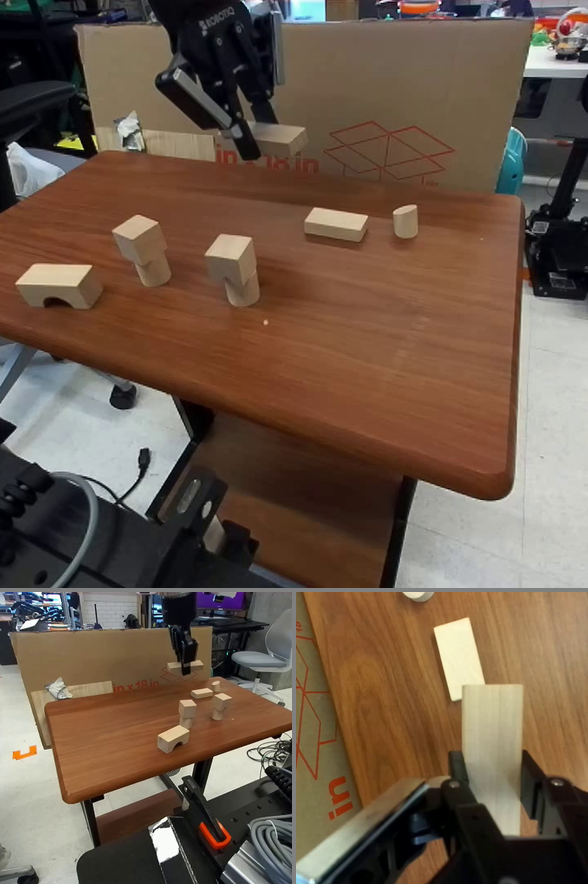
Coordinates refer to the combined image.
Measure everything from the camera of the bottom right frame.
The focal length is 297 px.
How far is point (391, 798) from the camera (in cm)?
11.5
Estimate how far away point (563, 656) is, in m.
0.24
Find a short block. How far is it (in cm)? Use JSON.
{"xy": [459, 657], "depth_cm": 23.9}
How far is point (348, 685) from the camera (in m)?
0.27
